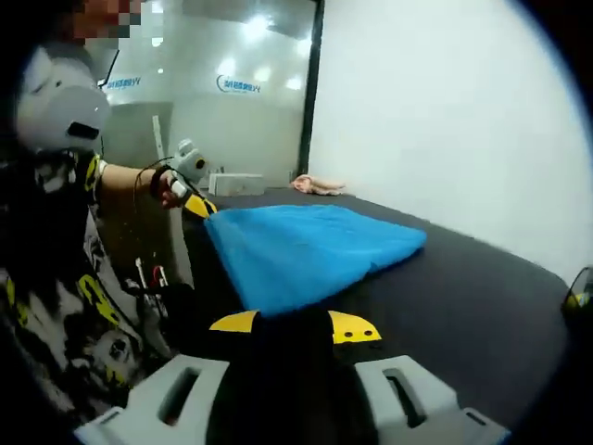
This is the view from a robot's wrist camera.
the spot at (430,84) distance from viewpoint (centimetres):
44.9
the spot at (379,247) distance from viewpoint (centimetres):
26.0
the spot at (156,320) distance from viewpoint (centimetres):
24.7
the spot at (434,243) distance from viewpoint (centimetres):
34.0
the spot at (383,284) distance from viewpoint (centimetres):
19.4
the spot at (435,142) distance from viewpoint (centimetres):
50.1
